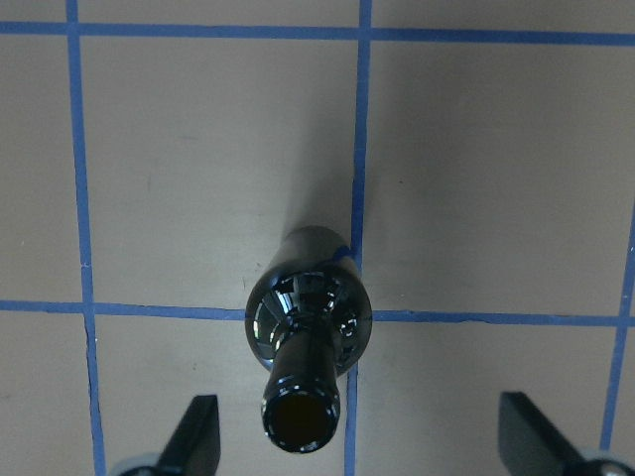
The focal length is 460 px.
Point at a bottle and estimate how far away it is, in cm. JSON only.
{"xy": [308, 312], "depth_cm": 23.1}
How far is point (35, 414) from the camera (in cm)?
43.4
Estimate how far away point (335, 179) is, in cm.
39.3
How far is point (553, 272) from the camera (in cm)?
40.4
